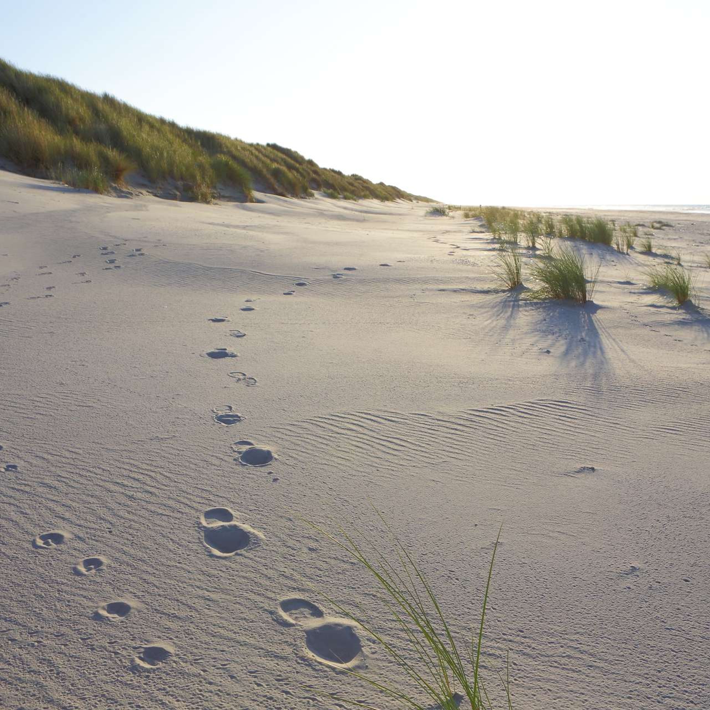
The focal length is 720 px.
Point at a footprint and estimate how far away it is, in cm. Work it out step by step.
Pixel: (323, 633)
Edge pixels: (281, 600), (359, 662)
Size in the image = √((359 - 281)² + (662 - 600)²) = 100 px
Actual size ≈ 25.3 cm
Distance from the camera = focal length × actual size / size in the image = 720 × 25.3 / 100 = 182.2 cm
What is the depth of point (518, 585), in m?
2.023
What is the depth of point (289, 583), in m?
1.986
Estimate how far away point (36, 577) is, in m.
1.926
